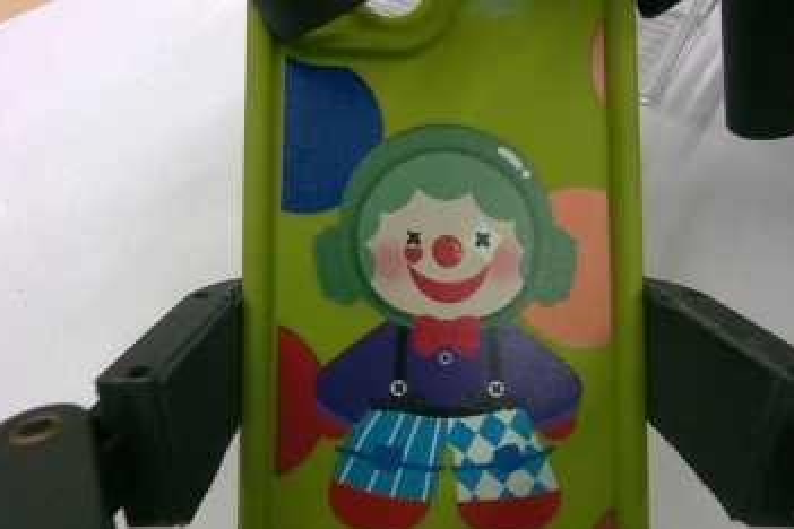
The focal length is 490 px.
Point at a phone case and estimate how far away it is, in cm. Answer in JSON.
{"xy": [442, 408], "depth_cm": 8.2}
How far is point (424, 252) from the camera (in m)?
0.085
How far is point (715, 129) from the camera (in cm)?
23.7
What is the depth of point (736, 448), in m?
0.065
